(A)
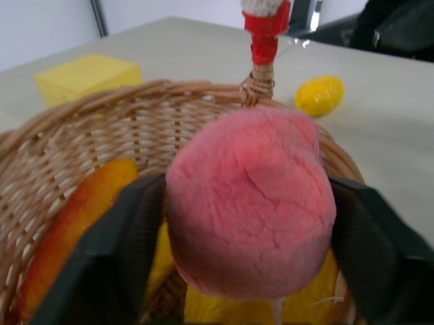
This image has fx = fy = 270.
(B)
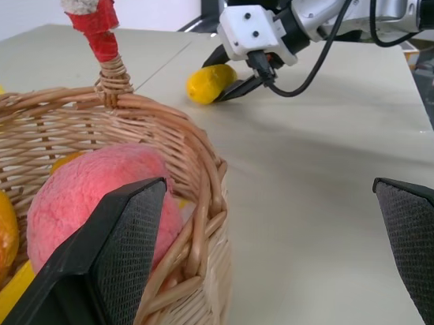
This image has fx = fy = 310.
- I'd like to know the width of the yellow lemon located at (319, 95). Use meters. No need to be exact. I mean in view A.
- 0.07 m
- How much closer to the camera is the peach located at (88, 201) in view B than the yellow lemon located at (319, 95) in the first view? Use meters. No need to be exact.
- 0.22 m
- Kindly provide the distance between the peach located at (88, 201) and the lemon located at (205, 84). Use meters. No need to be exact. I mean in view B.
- 0.29 m
